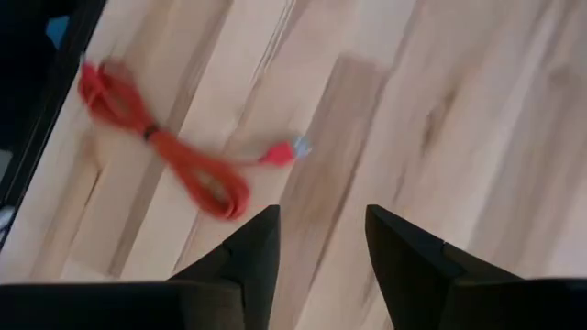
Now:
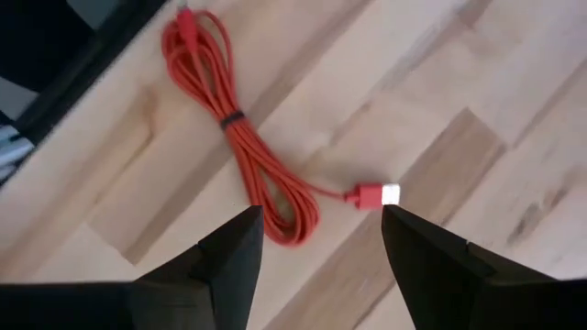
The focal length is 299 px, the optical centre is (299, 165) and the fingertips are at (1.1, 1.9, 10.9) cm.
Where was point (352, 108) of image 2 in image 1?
[248, 89]
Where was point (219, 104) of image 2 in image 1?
[135, 125]
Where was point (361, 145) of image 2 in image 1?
[266, 114]
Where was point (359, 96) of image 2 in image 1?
[250, 78]
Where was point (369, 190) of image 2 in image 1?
[280, 149]
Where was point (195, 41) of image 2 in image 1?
[103, 84]
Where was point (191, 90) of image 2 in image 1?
[113, 121]
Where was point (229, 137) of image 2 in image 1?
[159, 150]
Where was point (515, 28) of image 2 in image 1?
out of view
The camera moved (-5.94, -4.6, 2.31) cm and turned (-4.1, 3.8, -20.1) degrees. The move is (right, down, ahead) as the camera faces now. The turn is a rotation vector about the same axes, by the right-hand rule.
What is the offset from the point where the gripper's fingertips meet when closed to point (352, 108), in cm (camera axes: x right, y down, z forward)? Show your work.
In image 1: (248, 89)
Lens distortion: small
Corrected for the turn = (248, 89) rotated by (4.1, -3.8, 20.1) degrees = (261, 48)
Parallax in x = 261 - 352 = -91 px
Pixels from centre = 261 - 299 = -38 px
Depth = (focal length · move right - pixels from centre · move ahead) / parallax = (299 · (-5.94) - (-38) · 2.31) / (-91) = (-1776.06 - (-87.78)) / (-91) = -1688.28 / (-91) = 18.6 cm
Right of the camera = (x - centre x) · depth / focal length = (352 - 299) · 18.6 / 299 = 3.3 cm
Down from the camera = (y - centre y) · depth / focal length = (108 - 165) · 18.6 / 299 = -3.5 cm
Offset = (right, down, depth) - fingertips = (3.3, -3.5, 18.6) - (1.1, 1.9, 10.9) = (2.2, -5.4, 7.7) cm
Is that point where the fingertips would close? no
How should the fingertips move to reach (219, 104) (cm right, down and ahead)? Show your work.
In image 1: (135, 125)
Lens distortion: small
Corrected for the turn = (135, 125) rotated by (4.1, -3.8, 20.1) degrees = (134, 40)
Parallax in x = 134 - 219 = -85 px
Pixels from centre = 134 - 299 = -165 px
Depth = (focal length · move right - pixels from centre · move ahead) / parallax = (299 · (-5.94) - (-165) · 2.31) / (-85) = (-1776.06 - (-381.15)) / (-85) = -1394.91 / (-85) = 16.4 cm
Right of the camera = (x - centre x) · depth / focal length = (219 - 299) · 16.4 / 299 = -4.4 cm
Down from the camera = (y - centre y) · depth / focal length = (104 - 165) · 16.4 / 299 = -3.3 cm
Offset = (right, down, depth) - fingertips = (-4.4, -3.3, 16.4) - (1.1, 1.9, 10.9) = (-5.5, -5.2, 5.5) cm
Is that point where the fingertips would close? no
